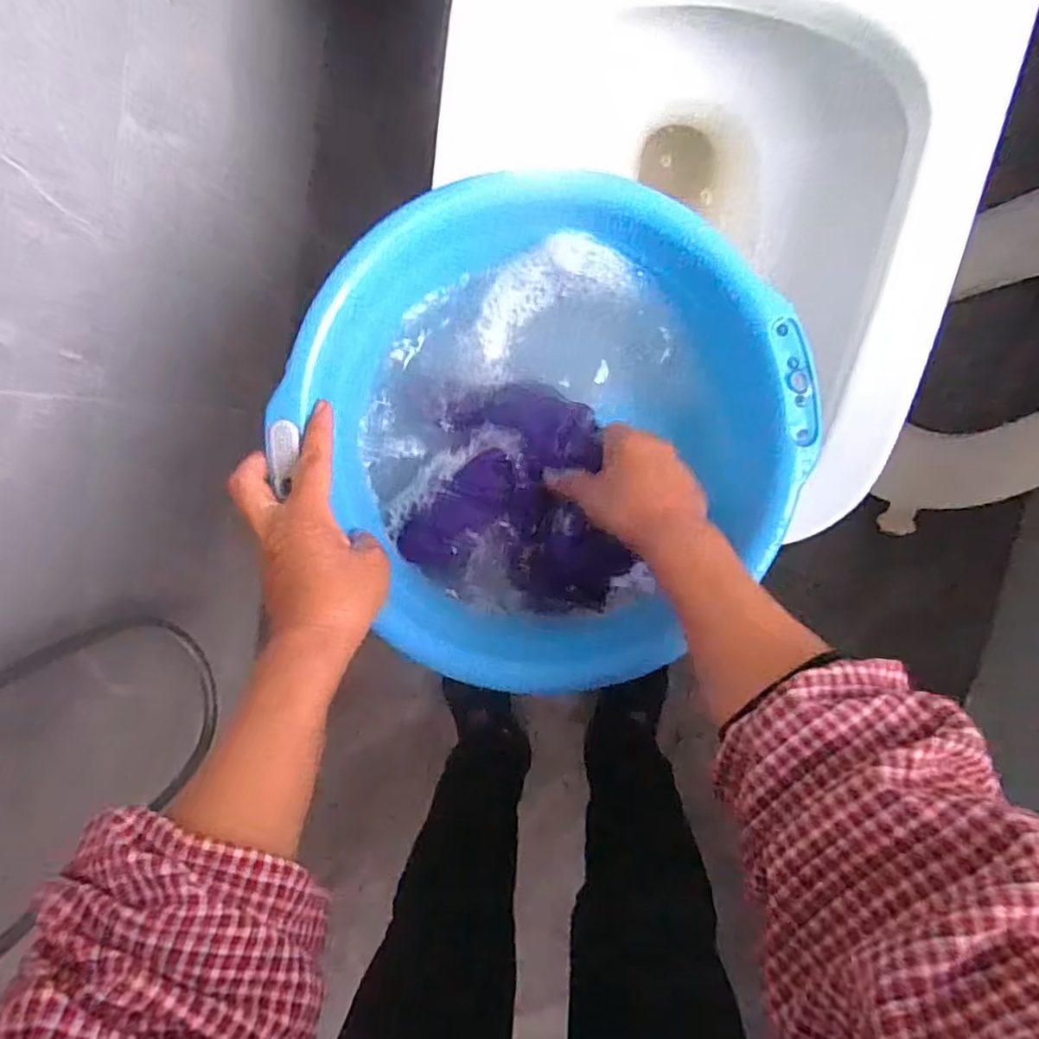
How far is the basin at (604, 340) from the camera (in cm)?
45.1
